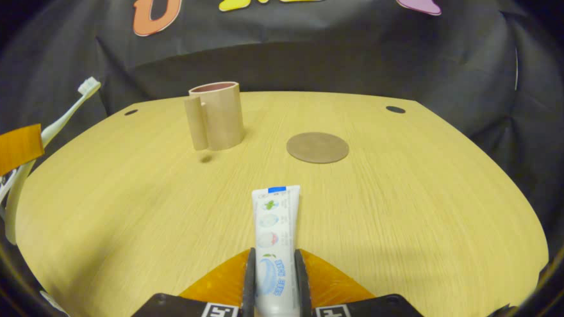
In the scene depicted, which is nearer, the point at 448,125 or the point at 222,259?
the point at 222,259

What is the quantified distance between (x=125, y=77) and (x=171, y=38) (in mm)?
342

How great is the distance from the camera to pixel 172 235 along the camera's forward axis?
0.527ft

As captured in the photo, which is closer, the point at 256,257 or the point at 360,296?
the point at 360,296

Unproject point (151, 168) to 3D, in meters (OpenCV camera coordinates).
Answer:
(-0.195, 0.015, 0.263)

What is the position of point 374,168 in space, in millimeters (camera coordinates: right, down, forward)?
(119, 13, 246)

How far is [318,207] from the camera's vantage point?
0.193 metres

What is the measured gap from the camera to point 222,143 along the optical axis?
295mm

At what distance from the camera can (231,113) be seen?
28.1 cm

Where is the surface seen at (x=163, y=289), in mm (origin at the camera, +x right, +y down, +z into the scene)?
(-94, 116, 109)

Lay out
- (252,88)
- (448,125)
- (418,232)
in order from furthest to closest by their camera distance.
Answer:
(252,88) → (448,125) → (418,232)

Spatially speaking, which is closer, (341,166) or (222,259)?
(222,259)

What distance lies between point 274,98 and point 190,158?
349mm

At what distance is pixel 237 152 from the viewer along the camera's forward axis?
29.5cm

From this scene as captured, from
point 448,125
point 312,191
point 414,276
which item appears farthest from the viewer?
point 448,125

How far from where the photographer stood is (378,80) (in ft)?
1.790

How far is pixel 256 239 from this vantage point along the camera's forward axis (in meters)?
0.141

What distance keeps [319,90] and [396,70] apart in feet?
0.865

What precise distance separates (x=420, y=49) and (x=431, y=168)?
480mm

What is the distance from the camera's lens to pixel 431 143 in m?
0.301

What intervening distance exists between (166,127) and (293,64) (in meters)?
0.420

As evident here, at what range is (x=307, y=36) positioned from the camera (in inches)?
20.03

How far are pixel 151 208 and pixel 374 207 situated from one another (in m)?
0.239
